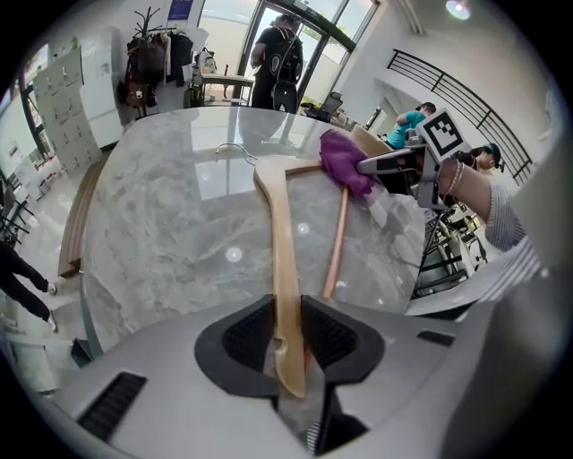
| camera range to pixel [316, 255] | 146 mm |
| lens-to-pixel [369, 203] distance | 260 mm |
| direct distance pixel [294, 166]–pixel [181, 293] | 221 mm |
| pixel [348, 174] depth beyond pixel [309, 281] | 103 mm |
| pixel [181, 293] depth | 85 mm |
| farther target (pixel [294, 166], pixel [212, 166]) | Pixel [294, 166] |
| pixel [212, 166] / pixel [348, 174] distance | 230 mm |
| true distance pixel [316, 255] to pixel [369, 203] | 202 mm |
